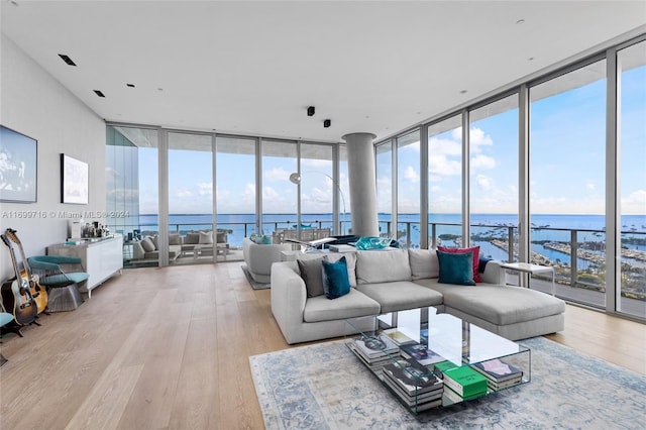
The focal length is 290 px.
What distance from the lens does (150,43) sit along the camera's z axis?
3164mm

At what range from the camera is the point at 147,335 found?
2.88 meters

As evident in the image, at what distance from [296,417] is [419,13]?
337 cm

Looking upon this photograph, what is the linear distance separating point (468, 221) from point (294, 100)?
12.2ft

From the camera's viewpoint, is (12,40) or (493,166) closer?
(12,40)

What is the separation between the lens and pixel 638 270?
129 inches

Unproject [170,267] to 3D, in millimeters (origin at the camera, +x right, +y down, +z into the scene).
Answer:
(-3251, 1127, 6242)

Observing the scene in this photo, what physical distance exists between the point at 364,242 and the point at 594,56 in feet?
11.7

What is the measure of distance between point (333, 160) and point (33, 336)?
668 cm

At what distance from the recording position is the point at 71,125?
14.6 ft

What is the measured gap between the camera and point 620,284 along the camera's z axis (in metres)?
3.33

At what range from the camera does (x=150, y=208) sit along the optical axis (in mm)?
6395

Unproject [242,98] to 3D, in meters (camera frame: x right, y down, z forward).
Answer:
(-1.29, -1.88, 4.72)

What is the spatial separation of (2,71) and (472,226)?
21.7 feet

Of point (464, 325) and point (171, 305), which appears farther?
point (171, 305)

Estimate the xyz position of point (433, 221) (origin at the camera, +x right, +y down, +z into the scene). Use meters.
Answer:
(2.32, 0.14, 6.17)

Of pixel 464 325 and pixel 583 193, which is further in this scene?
pixel 583 193

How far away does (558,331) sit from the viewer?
287 cm

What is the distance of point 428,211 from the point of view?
625cm

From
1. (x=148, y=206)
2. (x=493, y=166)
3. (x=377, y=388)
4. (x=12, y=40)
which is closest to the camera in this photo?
(x=377, y=388)

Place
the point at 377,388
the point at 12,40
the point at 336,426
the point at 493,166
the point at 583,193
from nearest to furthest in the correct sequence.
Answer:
the point at 336,426, the point at 377,388, the point at 12,40, the point at 583,193, the point at 493,166

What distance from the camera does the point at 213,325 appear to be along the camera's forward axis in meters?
3.13

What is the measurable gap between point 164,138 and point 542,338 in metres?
7.21
